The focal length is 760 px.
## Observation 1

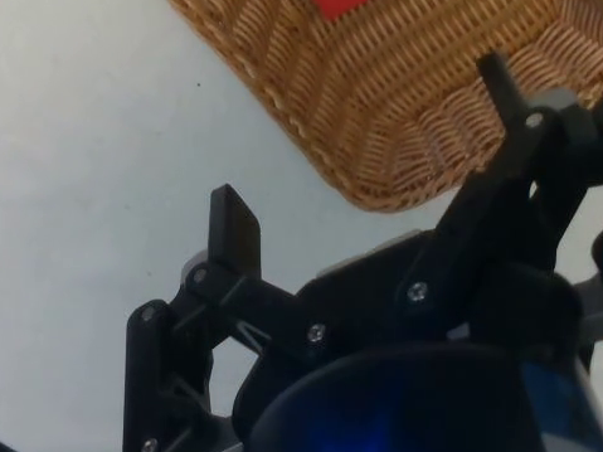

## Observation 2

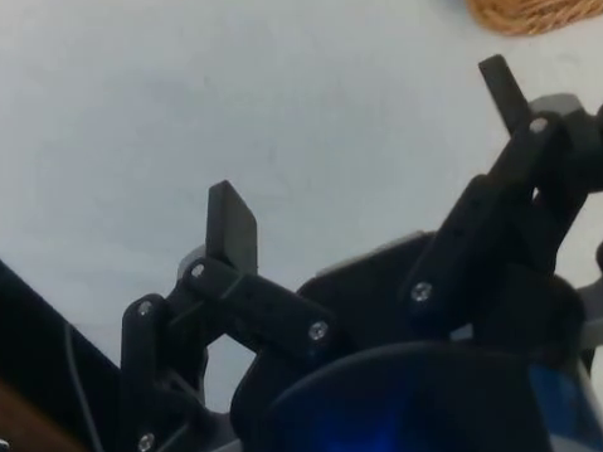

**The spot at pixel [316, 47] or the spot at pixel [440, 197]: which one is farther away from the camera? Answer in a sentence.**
It's the spot at pixel [440, 197].

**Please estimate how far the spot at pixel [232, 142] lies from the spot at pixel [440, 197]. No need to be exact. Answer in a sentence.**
I'd say 18 cm.

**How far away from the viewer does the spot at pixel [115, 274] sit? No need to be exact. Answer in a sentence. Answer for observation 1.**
The spot at pixel [115, 274] sits about 61 cm away.

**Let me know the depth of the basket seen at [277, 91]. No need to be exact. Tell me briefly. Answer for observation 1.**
43 cm or so.

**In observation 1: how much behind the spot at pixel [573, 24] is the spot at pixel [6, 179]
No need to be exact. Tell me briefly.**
Just about 10 cm.

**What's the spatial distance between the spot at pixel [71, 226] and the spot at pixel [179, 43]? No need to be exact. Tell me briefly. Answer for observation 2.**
~23 cm

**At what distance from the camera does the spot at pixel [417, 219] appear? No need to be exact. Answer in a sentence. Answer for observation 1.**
The spot at pixel [417, 219] sits about 57 cm away.

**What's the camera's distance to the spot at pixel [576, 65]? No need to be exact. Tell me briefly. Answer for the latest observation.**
56 cm from the camera.

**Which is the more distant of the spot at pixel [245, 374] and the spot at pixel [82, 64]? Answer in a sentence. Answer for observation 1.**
I think the spot at pixel [245, 374].

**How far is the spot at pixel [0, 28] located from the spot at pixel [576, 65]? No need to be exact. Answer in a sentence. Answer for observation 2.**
It comes to 41 cm.

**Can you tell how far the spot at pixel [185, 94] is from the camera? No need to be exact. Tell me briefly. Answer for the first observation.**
About 50 cm from the camera.

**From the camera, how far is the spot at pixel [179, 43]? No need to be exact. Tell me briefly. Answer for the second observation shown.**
55 cm from the camera.

